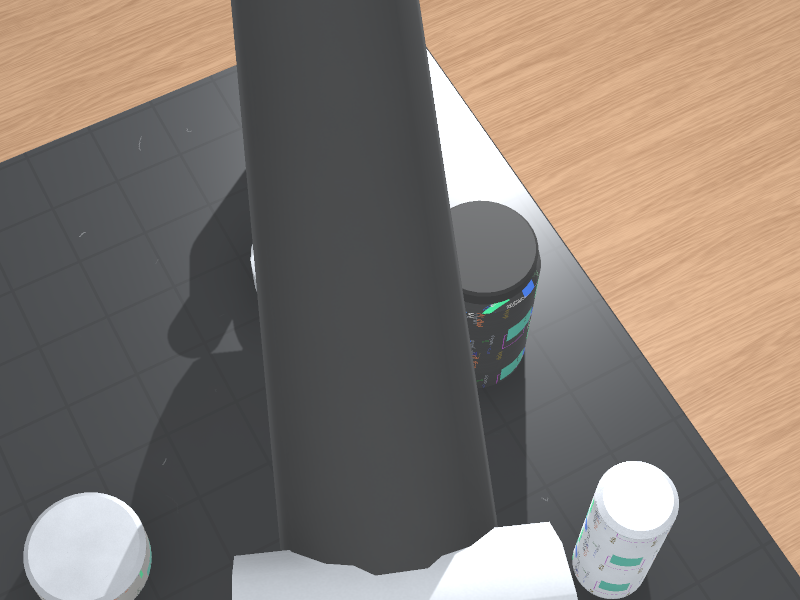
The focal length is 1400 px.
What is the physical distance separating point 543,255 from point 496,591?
780 mm

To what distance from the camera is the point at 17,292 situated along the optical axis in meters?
1.111

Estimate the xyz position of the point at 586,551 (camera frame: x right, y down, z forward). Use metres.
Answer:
(0.126, 0.170, 0.950)

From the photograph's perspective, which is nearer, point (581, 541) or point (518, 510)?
point (581, 541)

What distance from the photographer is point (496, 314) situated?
96.7cm

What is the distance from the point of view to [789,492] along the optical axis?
6.518 ft

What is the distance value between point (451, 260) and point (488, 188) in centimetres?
74.4

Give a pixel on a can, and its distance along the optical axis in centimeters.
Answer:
(87, 550), 97.2 centimeters

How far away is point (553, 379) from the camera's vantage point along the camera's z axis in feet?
3.541

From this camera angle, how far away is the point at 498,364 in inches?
40.97

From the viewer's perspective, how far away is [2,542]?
39.79 inches

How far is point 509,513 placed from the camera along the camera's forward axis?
102.6cm

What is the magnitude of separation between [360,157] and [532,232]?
0.562 meters

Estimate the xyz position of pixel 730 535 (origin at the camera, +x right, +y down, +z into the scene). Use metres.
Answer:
(0.240, 0.171, 1.020)

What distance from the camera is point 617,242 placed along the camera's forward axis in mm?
2185

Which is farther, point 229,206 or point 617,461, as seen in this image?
point 229,206

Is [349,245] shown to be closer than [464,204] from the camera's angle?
Yes

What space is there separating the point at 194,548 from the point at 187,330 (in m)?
0.178
